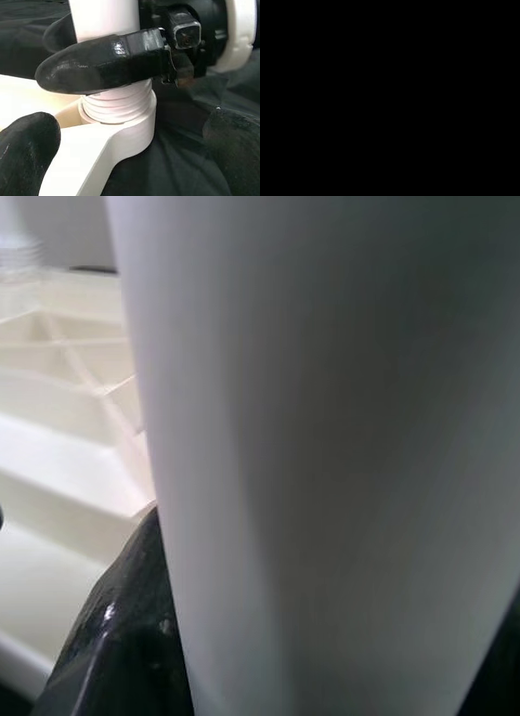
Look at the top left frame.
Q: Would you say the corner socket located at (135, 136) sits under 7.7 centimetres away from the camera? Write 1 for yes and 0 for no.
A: 0
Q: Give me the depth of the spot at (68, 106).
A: 18.6 centimetres
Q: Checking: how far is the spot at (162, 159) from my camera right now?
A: 18.1 centimetres
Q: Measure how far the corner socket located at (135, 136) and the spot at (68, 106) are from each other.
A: 5.6 centimetres
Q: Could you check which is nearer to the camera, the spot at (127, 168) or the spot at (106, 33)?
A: the spot at (106, 33)
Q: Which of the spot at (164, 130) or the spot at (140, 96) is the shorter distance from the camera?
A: the spot at (140, 96)
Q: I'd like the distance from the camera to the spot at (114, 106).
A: 16.3 centimetres
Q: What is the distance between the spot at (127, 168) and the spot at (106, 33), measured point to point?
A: 9.5 centimetres
